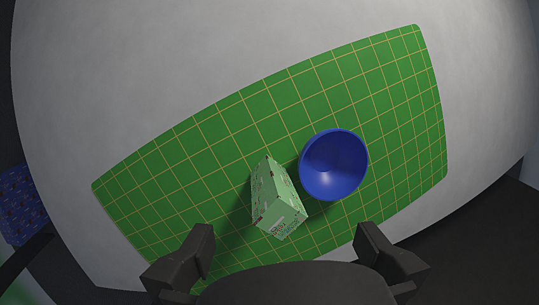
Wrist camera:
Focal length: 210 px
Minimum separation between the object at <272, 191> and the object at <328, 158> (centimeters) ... 1.1
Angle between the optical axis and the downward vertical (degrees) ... 17
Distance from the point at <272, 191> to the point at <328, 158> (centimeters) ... 13.8
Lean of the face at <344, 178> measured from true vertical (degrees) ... 34
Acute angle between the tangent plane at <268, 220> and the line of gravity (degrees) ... 90
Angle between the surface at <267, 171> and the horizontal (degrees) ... 90
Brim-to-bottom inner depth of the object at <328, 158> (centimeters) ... 4.1
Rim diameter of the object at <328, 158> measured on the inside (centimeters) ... 9.2
